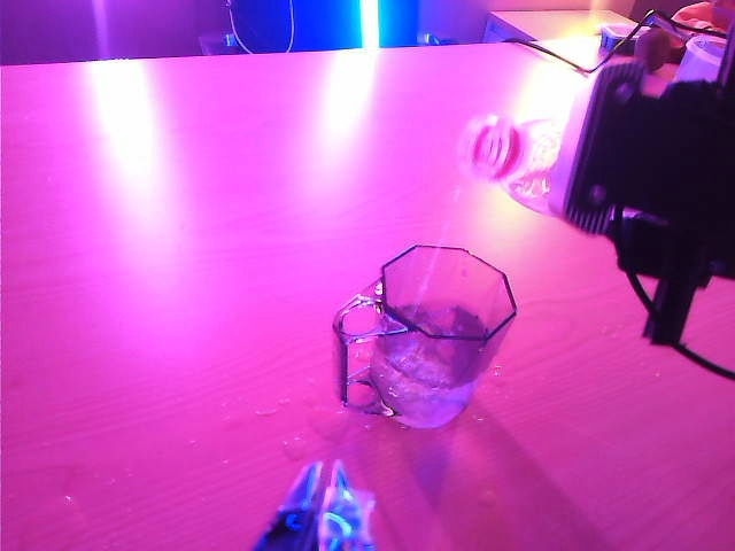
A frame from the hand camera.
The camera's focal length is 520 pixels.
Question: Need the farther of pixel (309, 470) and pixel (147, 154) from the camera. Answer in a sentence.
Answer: It would be pixel (147, 154).

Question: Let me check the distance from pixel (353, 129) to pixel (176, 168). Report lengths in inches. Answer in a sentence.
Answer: That's roughly 8.9 in.

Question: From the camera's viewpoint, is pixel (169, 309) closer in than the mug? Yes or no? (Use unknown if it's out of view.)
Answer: no

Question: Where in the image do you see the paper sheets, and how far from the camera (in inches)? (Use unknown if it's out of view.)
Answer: unknown

